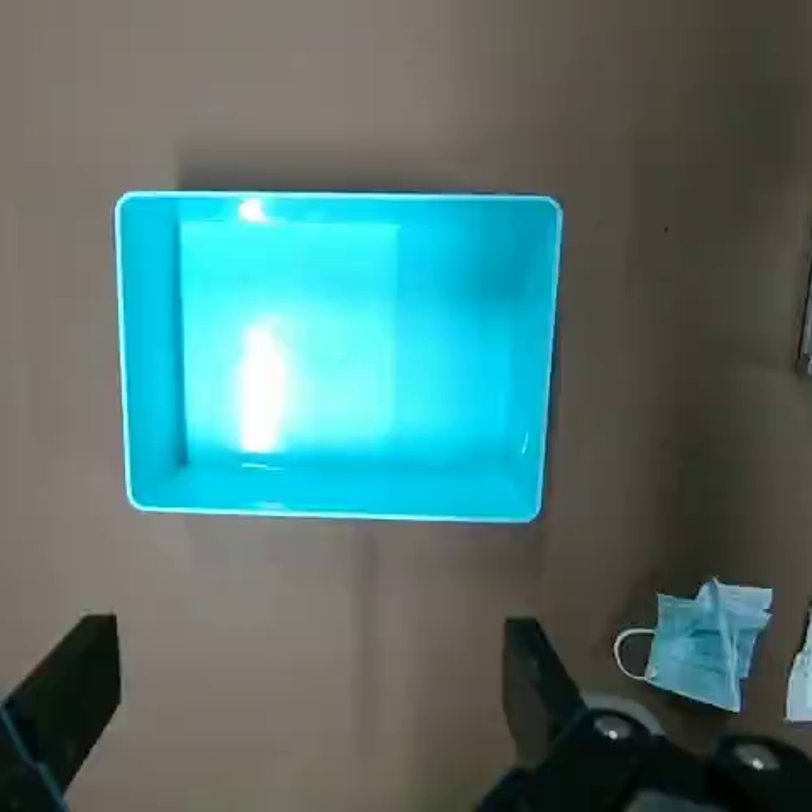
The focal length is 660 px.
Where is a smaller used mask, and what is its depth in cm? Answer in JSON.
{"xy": [706, 635], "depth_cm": 60.8}
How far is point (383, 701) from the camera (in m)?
0.644
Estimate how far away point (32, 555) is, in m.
0.630
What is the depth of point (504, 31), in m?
0.530
